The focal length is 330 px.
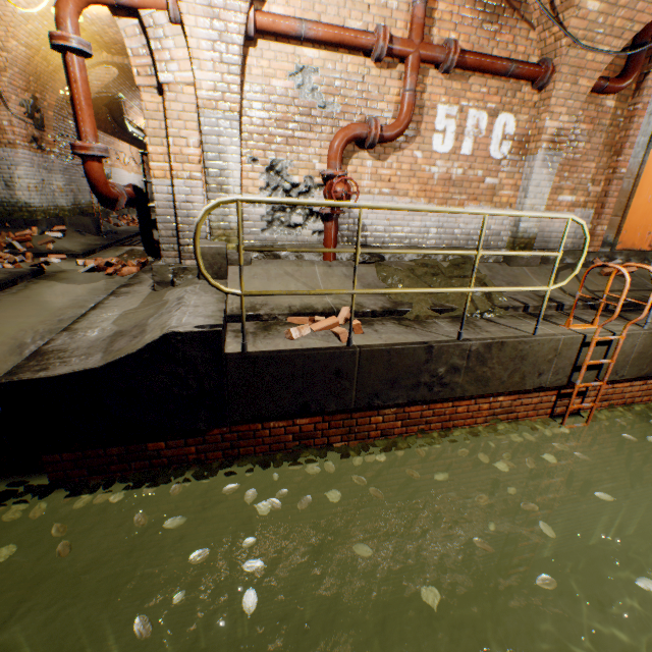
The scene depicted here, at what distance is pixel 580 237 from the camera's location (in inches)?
244

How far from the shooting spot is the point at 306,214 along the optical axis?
4816mm

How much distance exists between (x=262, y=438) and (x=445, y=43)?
5498 mm

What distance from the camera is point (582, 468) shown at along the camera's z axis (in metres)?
4.98

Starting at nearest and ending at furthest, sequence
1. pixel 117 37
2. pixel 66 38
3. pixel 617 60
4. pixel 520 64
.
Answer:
1. pixel 66 38
2. pixel 520 64
3. pixel 617 60
4. pixel 117 37

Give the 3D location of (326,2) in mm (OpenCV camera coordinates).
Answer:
(6, -3953, 3984)

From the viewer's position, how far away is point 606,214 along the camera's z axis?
594 centimetres

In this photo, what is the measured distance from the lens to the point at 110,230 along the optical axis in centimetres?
1067

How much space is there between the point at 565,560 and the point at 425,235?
6.08 meters

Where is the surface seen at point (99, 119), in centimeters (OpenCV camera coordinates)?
(-798, -726, 1148)

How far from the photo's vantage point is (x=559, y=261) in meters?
6.15

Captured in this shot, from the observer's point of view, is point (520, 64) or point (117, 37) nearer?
point (520, 64)

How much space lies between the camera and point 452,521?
15.3 feet

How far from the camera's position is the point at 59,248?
25.3 feet

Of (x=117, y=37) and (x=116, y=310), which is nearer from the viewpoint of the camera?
(x=116, y=310)

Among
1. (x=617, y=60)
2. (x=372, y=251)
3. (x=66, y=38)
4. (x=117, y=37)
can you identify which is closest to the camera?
(x=372, y=251)

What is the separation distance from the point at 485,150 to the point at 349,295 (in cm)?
330

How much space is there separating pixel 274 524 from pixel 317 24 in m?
5.97

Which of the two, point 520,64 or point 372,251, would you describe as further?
point 520,64

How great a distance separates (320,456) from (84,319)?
10.1 feet

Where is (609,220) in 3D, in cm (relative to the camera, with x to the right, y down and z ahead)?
(532, -198, 611)

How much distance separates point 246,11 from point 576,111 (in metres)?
4.92

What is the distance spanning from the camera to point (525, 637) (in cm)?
496
